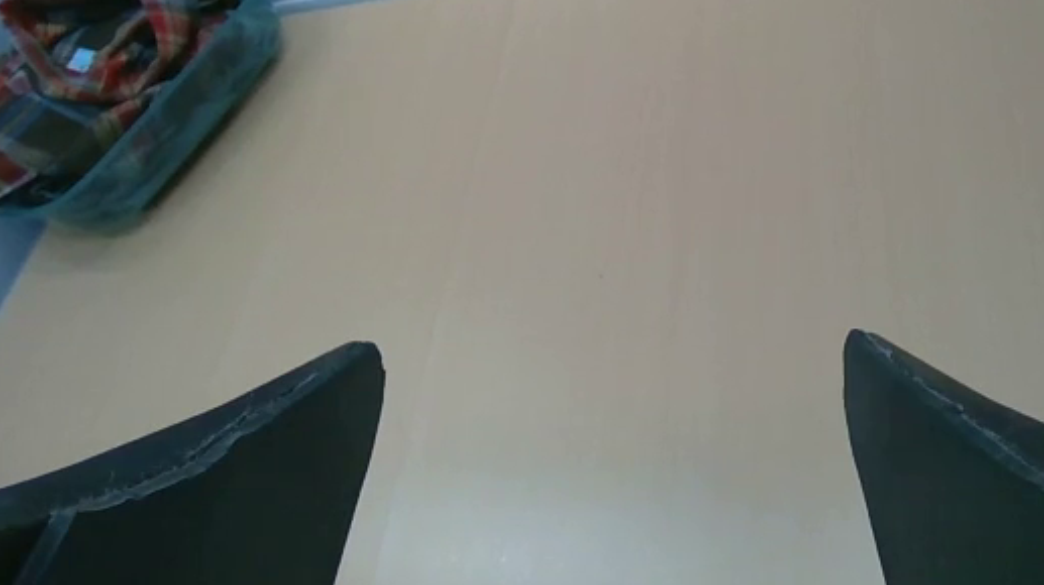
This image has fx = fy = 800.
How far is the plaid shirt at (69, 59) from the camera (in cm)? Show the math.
Real span ≈ 16.3 cm
Edge pixels: (5, 1), (135, 118)
Apparent span = sqrt((135 - 5)^2 + (118 - 1)^2) = 175 px
Distance from the camera = focal length * real span / apparent span = 800 * 16.3 / 175 = 74.5 cm
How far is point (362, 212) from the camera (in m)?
0.712
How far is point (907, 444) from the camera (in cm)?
11.4
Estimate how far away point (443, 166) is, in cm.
71.3
